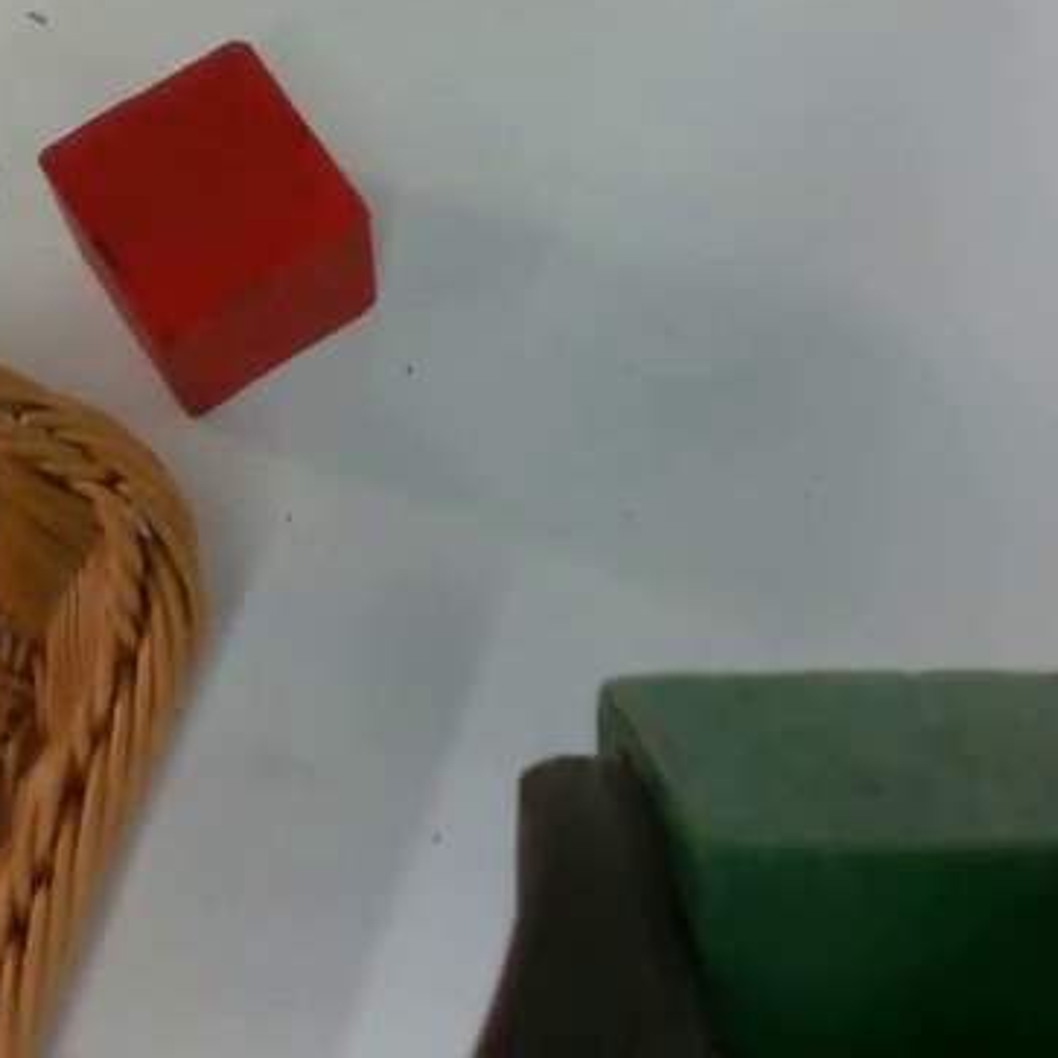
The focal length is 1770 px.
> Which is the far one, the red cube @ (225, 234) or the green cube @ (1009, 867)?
The red cube.
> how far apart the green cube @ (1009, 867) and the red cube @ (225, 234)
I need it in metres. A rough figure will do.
0.26 m.
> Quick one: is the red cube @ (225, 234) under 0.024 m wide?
No.
